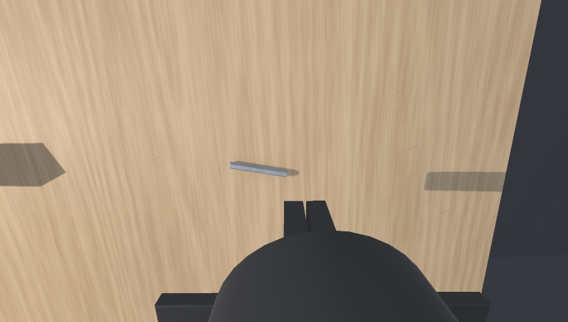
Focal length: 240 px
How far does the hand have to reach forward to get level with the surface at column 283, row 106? About 6.2 cm.
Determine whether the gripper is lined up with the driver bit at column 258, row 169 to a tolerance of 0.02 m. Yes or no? No.
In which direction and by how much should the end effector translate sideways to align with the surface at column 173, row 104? Left: 10.3 cm.
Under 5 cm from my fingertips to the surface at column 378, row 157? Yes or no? No.
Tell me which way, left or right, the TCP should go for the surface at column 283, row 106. Left.
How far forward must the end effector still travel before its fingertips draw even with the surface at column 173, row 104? About 6.0 cm.
